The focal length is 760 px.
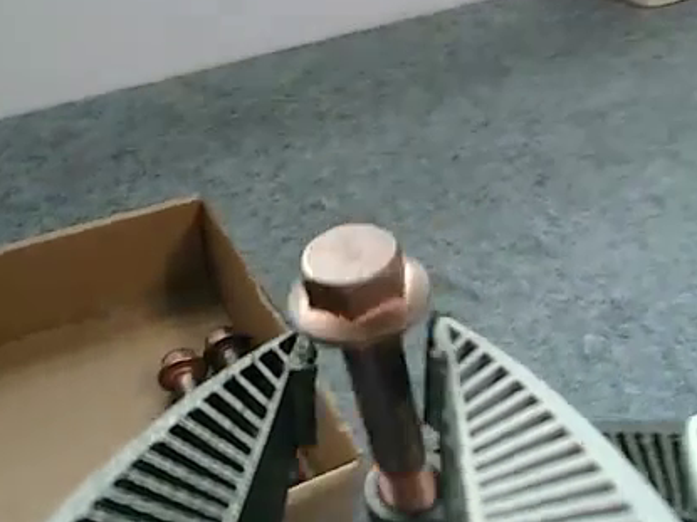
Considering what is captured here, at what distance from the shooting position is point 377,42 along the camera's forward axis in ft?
1.779

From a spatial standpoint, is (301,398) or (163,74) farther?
(163,74)

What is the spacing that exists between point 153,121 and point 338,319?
381mm

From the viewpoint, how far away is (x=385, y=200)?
0.412m

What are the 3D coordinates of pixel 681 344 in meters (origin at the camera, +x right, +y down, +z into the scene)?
(0.150, 0.038, 0.345)

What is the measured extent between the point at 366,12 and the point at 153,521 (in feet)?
1.667

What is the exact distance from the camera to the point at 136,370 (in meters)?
0.323

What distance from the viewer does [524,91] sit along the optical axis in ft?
1.638

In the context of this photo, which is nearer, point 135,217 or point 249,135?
point 135,217

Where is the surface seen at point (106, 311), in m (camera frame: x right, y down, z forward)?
(-0.109, 0.023, 0.344)

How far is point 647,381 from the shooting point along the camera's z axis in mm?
329

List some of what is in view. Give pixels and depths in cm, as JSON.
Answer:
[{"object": "bolt", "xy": [356, 286], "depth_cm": 10.5}]

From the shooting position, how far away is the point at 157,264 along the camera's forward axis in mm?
340

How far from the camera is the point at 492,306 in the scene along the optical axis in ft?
1.174

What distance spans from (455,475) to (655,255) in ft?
1.062

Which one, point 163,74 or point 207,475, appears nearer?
point 207,475

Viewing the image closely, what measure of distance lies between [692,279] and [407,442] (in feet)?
0.970

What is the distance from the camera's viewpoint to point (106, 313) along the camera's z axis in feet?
1.127
